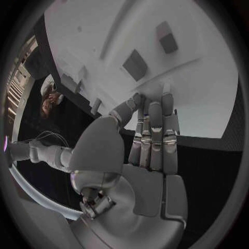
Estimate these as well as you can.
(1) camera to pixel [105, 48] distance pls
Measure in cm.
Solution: about 6.6 centimeters
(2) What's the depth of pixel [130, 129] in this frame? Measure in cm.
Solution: about 35.8 centimeters
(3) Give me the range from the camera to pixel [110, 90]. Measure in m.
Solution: about 0.151 meters
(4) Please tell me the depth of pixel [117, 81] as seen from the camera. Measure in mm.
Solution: about 115 millimeters
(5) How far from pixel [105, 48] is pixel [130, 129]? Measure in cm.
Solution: about 31.0 centimeters
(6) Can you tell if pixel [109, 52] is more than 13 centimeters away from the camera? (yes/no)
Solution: no
